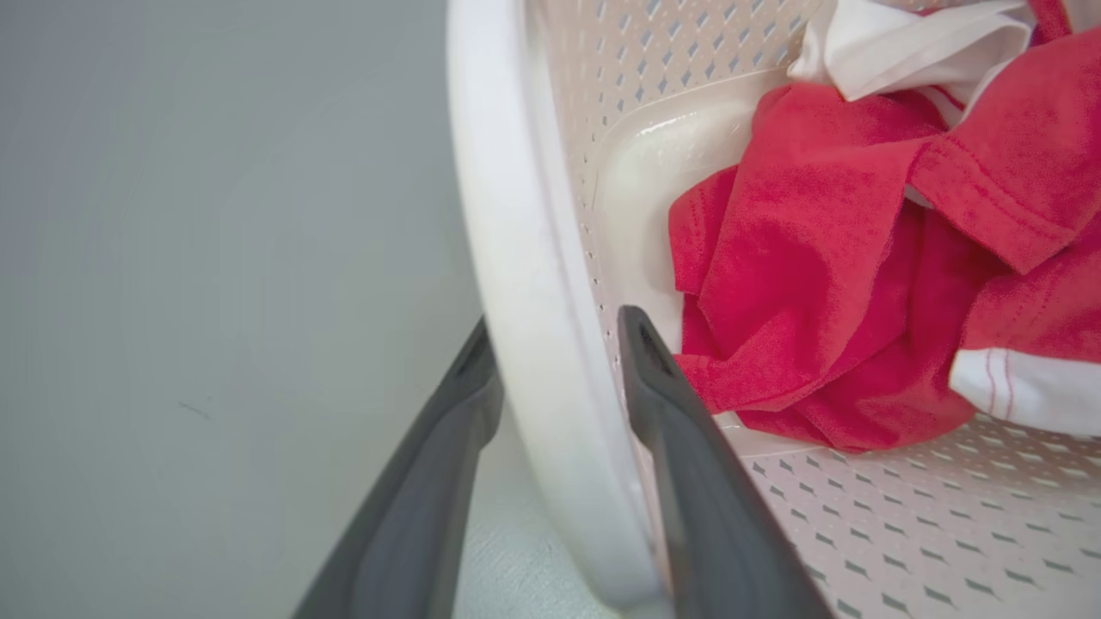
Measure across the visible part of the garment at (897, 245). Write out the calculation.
Actual size ≈ 13.0 cm
Edges: (871, 96), (932, 437)
Size in the image = sqrt((932 - 871)^2 + (437 - 96)^2) = 346 px
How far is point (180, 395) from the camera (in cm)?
20.7
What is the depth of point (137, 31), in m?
0.219
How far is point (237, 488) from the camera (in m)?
0.204
